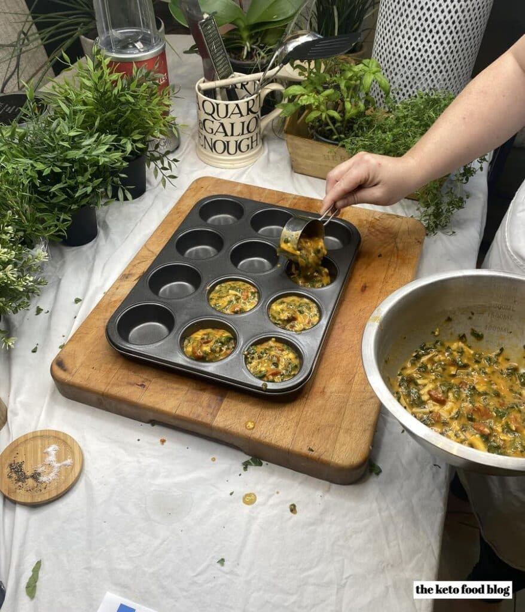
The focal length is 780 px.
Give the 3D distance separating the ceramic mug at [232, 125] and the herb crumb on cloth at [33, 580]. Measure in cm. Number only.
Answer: 71.4
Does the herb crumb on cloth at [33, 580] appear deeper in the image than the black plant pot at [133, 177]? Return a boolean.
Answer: False
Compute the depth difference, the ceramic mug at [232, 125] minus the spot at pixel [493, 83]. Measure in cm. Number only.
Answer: 28.4
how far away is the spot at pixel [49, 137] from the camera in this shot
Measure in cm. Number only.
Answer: 101.4
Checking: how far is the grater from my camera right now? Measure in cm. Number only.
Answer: 115.7
